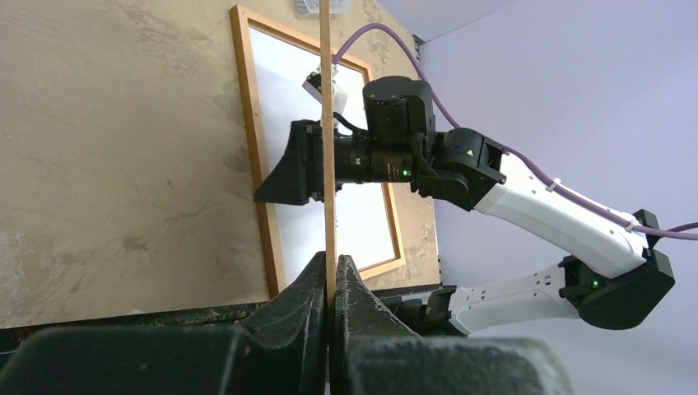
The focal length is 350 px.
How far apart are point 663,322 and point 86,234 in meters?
0.925

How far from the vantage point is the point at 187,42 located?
0.451 meters

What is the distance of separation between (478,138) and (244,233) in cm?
31.5

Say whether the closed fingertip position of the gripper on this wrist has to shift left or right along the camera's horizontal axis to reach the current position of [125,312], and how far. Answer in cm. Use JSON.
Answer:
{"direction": "left", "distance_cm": 21.9}

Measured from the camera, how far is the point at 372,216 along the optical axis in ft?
2.308

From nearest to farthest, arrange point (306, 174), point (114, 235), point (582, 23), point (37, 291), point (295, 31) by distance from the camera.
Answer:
point (37, 291) → point (114, 235) → point (306, 174) → point (295, 31) → point (582, 23)

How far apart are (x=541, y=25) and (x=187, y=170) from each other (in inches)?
35.89

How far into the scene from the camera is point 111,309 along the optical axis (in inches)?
13.29

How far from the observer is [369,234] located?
68.6 centimetres

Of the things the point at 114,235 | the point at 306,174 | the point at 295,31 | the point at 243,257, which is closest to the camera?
the point at 114,235

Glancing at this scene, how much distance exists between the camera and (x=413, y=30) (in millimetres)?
1028

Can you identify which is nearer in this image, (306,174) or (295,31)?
(306,174)

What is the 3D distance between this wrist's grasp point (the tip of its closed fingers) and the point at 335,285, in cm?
4.5

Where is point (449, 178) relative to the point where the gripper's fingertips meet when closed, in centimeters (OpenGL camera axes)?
(10.5, 4.8, -21.6)

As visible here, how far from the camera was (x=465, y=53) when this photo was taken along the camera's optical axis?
1.008m

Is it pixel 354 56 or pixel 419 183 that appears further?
pixel 354 56

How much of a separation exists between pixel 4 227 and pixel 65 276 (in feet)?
0.196

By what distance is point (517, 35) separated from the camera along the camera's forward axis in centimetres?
91.9

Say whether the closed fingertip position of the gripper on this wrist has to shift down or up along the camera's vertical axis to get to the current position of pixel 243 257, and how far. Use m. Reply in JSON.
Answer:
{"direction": "down", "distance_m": 0.050}

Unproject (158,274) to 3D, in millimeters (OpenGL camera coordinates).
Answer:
(-210, -79, -376)

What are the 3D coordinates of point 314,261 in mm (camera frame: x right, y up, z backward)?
(-14, -22, -127)

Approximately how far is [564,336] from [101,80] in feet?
3.038

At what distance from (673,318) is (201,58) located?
0.920 meters

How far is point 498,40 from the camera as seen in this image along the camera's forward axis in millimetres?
950

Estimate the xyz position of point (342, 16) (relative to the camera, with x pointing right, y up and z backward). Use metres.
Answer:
(-0.027, 0.394, -0.752)

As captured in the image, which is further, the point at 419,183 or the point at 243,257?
the point at 243,257

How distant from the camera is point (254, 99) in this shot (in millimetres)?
504
